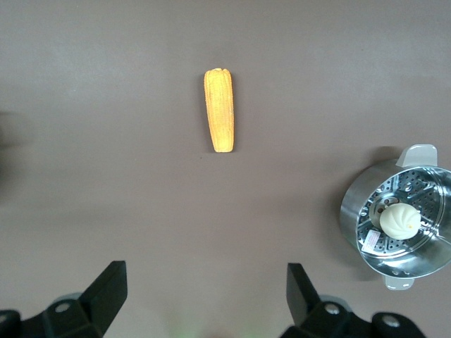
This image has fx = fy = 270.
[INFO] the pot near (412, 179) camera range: 0.59 m
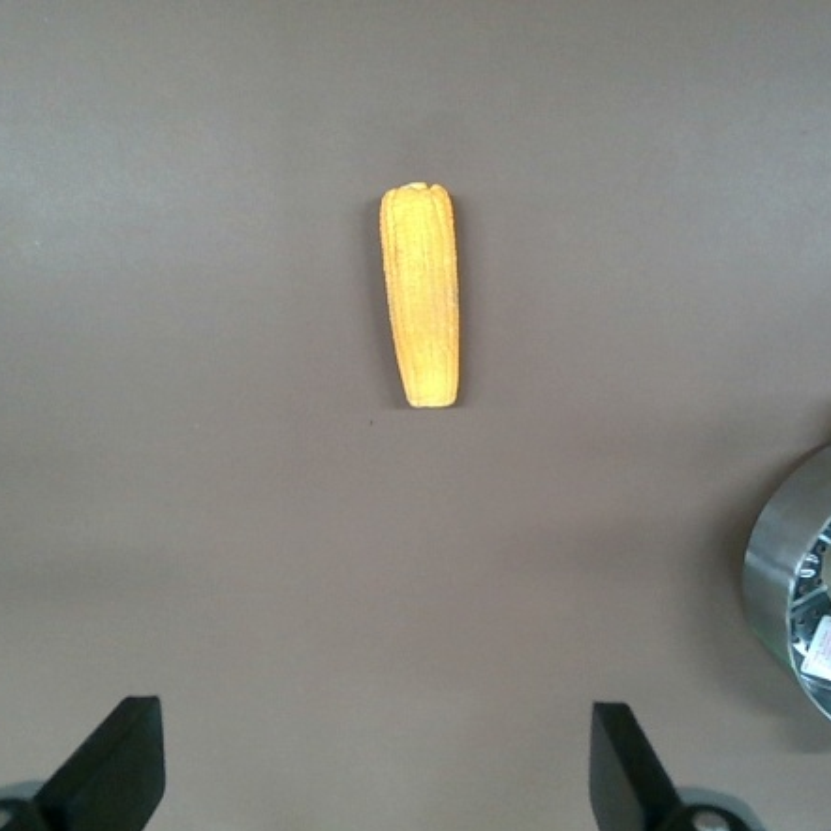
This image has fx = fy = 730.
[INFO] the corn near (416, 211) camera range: 0.48 m
